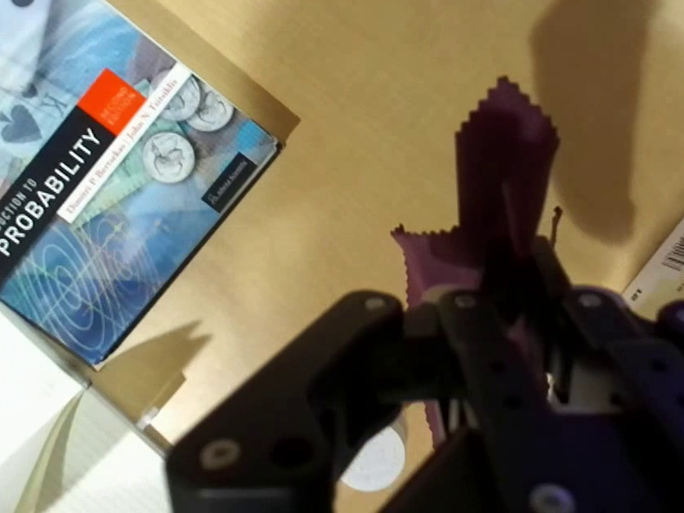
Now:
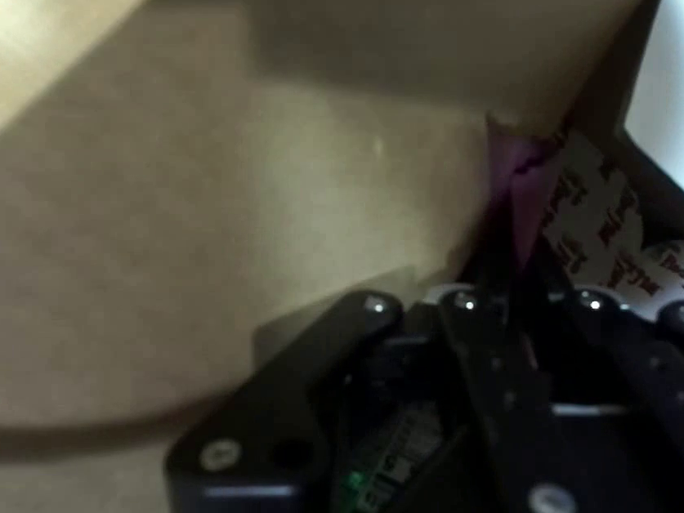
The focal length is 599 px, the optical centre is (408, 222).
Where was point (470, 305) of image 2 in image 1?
on the gripper
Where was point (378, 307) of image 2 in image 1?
on the gripper
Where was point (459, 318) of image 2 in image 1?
on the gripper
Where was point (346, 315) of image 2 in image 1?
on the gripper
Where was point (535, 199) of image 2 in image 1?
moved
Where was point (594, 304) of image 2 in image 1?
on the gripper
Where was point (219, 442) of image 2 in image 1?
on the gripper
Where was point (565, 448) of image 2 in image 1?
on the gripper
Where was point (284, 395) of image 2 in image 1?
on the gripper
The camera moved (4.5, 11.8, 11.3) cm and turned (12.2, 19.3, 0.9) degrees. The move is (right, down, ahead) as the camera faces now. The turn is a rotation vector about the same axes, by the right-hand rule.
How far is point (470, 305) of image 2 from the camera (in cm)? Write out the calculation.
In image 1: it moves with the camera, so can't triangulate
Depth ≈ 12.3 cm
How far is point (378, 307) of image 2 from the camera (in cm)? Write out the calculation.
In image 1: it moves with the camera, so can't triangulate
Depth ≈ 12.2 cm
